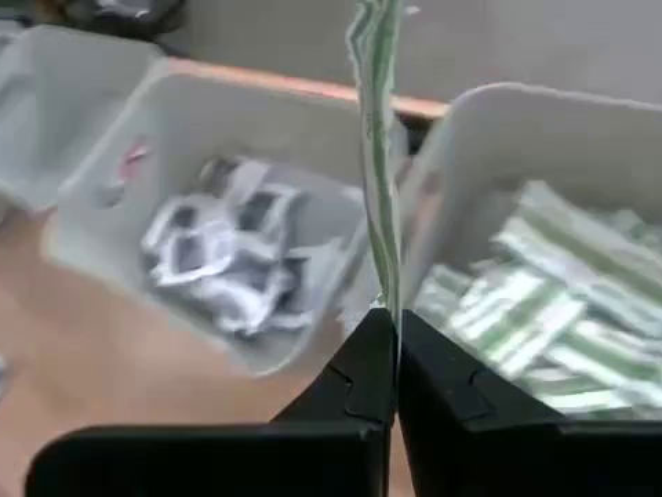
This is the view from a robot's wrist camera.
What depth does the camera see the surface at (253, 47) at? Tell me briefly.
Around 176.6 centimetres.
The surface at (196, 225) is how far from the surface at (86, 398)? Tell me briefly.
Close to 14.3 centimetres.
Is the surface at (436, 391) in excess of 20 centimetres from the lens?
No
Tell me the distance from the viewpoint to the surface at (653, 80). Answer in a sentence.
The camera is 111.5 centimetres from the surface at (653, 80).
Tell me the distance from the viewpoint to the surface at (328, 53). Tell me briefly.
Somewhere near 159.4 centimetres.
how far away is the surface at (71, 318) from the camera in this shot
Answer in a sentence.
Its depth is about 35.5 centimetres.
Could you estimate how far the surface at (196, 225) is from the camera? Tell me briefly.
Maybe 31.0 centimetres.
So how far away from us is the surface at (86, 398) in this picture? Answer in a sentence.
It's 31.8 centimetres away.
